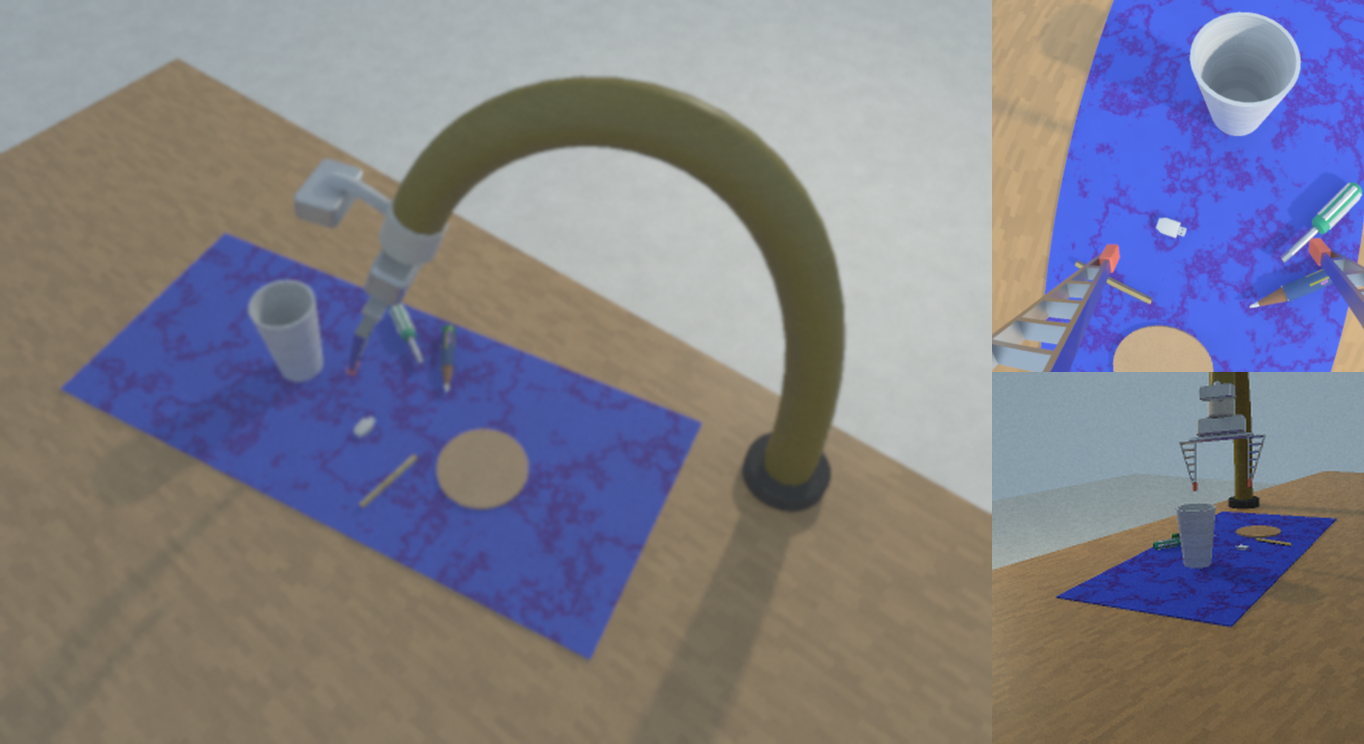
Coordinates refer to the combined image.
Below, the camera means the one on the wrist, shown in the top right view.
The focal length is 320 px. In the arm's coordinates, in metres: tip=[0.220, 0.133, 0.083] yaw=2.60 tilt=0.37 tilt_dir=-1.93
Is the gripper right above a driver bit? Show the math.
Driver bit: pixel (1123, 287)
Spot straight below the gripper: (1216, 238)
Offset right in the image ≈ -0.088 m
Offset up in the image ≈ -0.047 m
Image right, in the arm's axes = (cos(yaw), sin(yaw)) = (cos(2.60), sin(2.60)) = (-0.857, 0.516)
Image up, in the arm's axes = (-sin(yaw), cos(yaw)) = (-0.516, -0.857)
Move = offset right × image right + offset up × image up = -0.088 × (-0.857, 0.516) + (-0.047) × (-0.516, -0.857) = (0.100, -0.005) m
Target = tip + move = (0.220, 0.133) + (0.100, -0.005) = (0.320, 0.128) m
Distance to move = √(0.100² + (-0.005)²) = 0.100 m
Lined up (within 0.02 m)? 0.100 ≥ 0.02, so no
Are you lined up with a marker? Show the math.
Marker: pixel (1297, 289)
Spot straight below the gripper: (1216, 238)
Offset right in the image ≈ 0.072 m
Offset up in the image ≈ -0.049 m
Image right, in the arm's axes = (cos(yaw), sin(yaw)) = (cos(2.60), sin(2.60)) = (-0.857, 0.516)
Image up, in the arm's axes = (-sin(yaw), cos(yaw)) = (-0.516, -0.857)
Move = offset right × image right + offset up × image up = 0.072 × (-0.857, 0.516) + (-0.049) × (-0.516, -0.857) = (-0.036, 0.079) m
Target = tip + move = (0.220, 0.133) + (-0.036, 0.079) = (0.184, 0.212) m
Distance to move = √((-0.036)² + 0.079²) = 0.087 m
Lined up (within 0.02 m)? 0.087 ≥ 0.02, so no
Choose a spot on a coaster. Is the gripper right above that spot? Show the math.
Coaster: pixel (1162, 363)
Spot straight below the gripper: (1216, 238)
Offset right in the image ≈ -0.053 m
Offset up in the image ≈ -0.127 m
Image right, in the arm's axes = (cos(yaw), sin(yaw)) = (cos(2.60), sin(2.60)) = (-0.857, 0.516)
Image up, in the arm's axes = (-sin(yaw), cos(yaw)) = (-0.516, -0.857)
Move = offset right × image right + offset up × image up = -0.053 × (-0.857, 0.516) + (-0.127) × (-0.516, -0.857) = (0.111, 0.081) m
Target = tip + move = (0.220, 0.133) + (0.111, 0.081) = (0.331, 0.214) m
Distance to move = √(0.111² + 0.081²) = 0.137 m
Lined up (within 0.02 m)? 0.137 ≥ 0.02, so no
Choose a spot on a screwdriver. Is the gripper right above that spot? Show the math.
Screwdriver: pixel (1328, 216)
Spot straight below the gripper: (1216, 238)
Offset right in the image ≈ 0.102 m
Offset up in the image ≈ 0.016 m
Image right, in the arm's axes = (cos(yaw), sin(yaw)) = (cos(2.60), sin(2.60)) = (-0.857, 0.516)
Image up, in the arm's axes = (-sin(yaw), cos(yaw)) = (-0.516, -0.857)
Move = offset right × image right + offset up × image up = 0.102 × (-0.857, 0.516) + 0.016 × (-0.516, -0.857) = (-0.096, 0.039) m
Target = tip + move = (0.220, 0.133) + (-0.096, 0.039) = (0.124, 0.172) m
Distance to move = √((-0.096)² + 0.039²) = 0.104 m
Lined up (within 0.02 m)? 0.104 ≥ 0.02, so no
